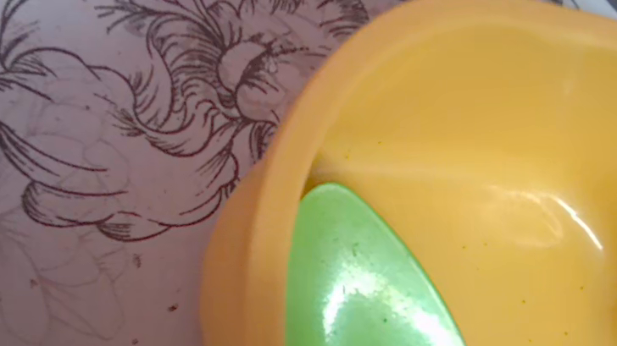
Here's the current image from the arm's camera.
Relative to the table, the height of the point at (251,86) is 0 cm.
